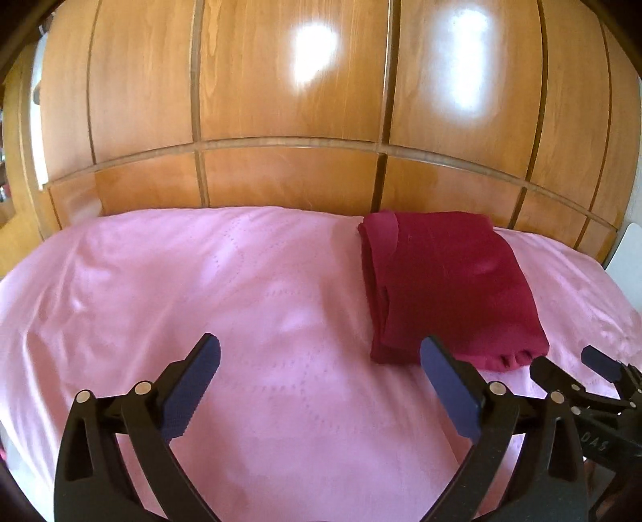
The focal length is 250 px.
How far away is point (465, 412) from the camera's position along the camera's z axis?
0.204ft

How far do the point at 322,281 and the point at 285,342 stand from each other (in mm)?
99

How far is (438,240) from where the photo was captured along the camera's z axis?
276mm

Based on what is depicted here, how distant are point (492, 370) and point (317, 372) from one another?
18.1cm

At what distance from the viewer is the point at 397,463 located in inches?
5.42

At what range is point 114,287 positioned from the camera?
0.858 ft

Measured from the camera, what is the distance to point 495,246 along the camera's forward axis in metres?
0.257

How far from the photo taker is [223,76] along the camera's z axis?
1.140ft

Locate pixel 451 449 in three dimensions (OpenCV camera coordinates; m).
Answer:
(0.107, 0.154, 0.139)

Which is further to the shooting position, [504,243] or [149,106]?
[149,106]

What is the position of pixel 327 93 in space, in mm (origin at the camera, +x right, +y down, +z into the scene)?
(8, -313, 372)

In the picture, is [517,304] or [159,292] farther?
[159,292]

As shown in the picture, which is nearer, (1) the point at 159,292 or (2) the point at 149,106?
(1) the point at 159,292

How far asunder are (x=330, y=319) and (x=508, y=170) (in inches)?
20.20

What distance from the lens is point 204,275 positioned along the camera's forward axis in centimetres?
30.1

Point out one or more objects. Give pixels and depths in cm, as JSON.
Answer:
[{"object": "dark red garment", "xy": [445, 289], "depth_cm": 21.8}, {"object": "wooden panelled wall", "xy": [289, 88], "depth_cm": 37.0}, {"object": "pink bedspread", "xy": [241, 301], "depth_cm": 27.2}]

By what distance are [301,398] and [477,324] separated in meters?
0.171

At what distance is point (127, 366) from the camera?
181mm
